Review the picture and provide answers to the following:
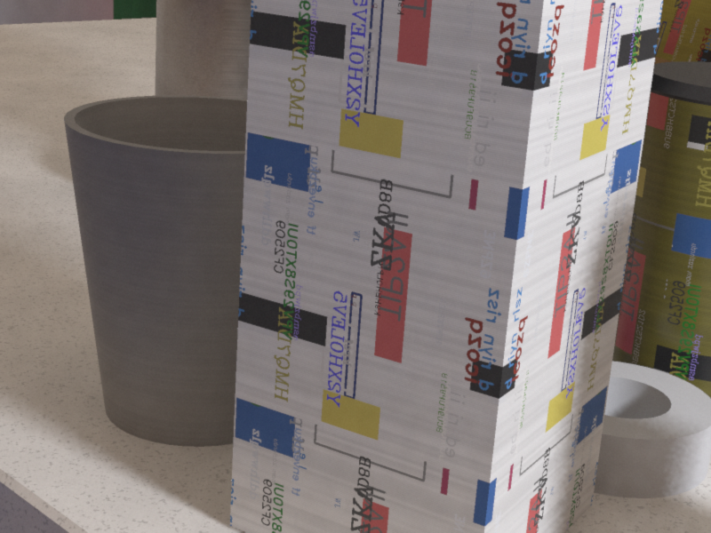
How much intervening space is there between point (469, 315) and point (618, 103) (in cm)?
6.8

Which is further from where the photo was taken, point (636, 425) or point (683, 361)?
point (683, 361)

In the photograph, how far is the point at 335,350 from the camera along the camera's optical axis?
302 millimetres

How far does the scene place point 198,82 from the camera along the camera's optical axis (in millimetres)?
615

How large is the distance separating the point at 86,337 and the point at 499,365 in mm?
220

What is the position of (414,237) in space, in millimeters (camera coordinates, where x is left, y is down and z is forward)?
(-13, -7, 283)

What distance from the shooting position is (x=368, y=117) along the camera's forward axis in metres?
0.282

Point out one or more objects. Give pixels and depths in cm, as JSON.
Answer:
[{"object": "cup", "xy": [163, 258], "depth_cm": 35.2}]

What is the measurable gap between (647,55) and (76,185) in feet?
0.541

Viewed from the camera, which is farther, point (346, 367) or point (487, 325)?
point (346, 367)

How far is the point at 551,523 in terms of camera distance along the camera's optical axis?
33.2 centimetres

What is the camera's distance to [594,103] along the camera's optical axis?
0.953ft

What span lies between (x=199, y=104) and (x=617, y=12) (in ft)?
0.546

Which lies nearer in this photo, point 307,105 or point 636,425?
point 307,105

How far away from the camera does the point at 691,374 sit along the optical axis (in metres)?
0.421

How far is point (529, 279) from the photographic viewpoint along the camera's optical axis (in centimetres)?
28.0

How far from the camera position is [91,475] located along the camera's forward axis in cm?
35.7

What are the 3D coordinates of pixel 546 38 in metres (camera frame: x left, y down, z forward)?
(-0.039, -0.047, 0.259)
